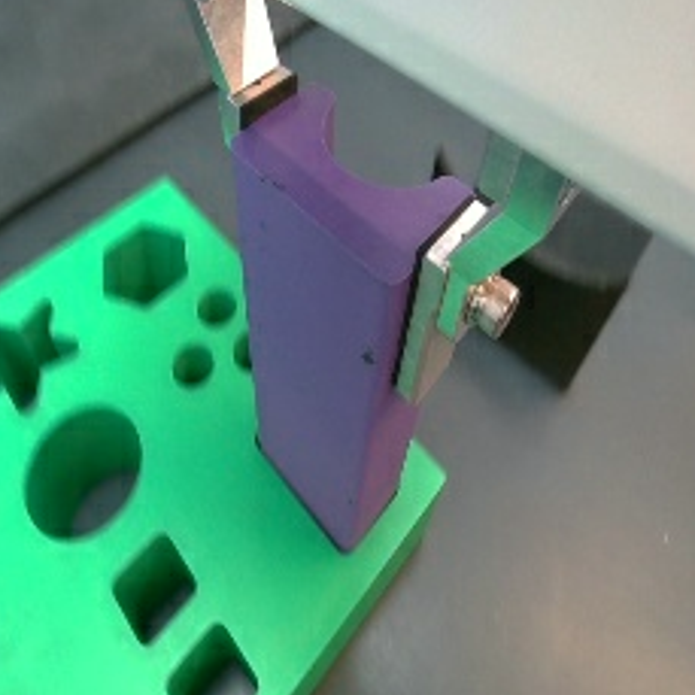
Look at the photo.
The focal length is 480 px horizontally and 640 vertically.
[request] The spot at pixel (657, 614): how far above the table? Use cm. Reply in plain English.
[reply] Its height is 0.0 cm.
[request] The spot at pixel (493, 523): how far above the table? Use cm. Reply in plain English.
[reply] It's 0.0 cm up.
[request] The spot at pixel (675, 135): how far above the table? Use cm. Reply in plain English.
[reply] Its height is 21.8 cm.
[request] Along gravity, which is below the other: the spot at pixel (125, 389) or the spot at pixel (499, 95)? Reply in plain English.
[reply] It's the spot at pixel (125, 389).
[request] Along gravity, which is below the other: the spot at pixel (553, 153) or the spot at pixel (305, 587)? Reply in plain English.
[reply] The spot at pixel (305, 587) is lower.
